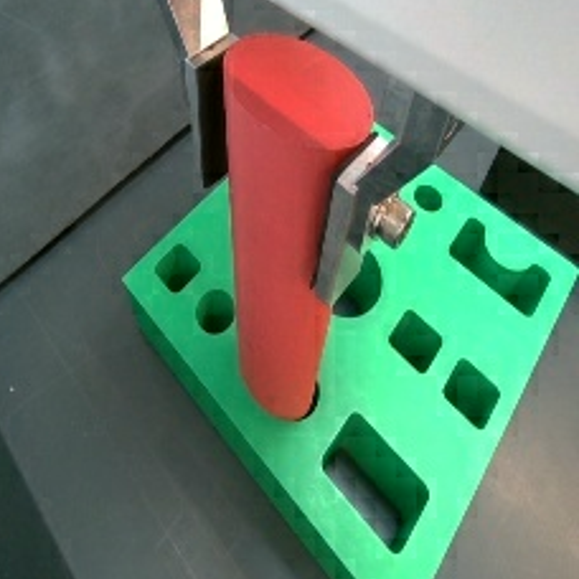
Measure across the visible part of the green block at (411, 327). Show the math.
Actual span ≈ 24.0 cm
Edges: (242, 458), (529, 236)
Apparent span = √((529 − 242)² + (458 − 236)²) = 363 px
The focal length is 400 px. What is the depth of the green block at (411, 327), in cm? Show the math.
Distance from the camera = focal length × actual span / apparent span = 400 × 24.0 / 363 = 26.4 cm
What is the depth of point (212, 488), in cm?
26.6
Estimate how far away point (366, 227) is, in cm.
11.4
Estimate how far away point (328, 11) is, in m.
0.07
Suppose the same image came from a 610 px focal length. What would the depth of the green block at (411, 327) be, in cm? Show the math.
Distance from the camera = focal length × actual span / apparent span = 610 × 24.0 / 363 = 40.3 cm
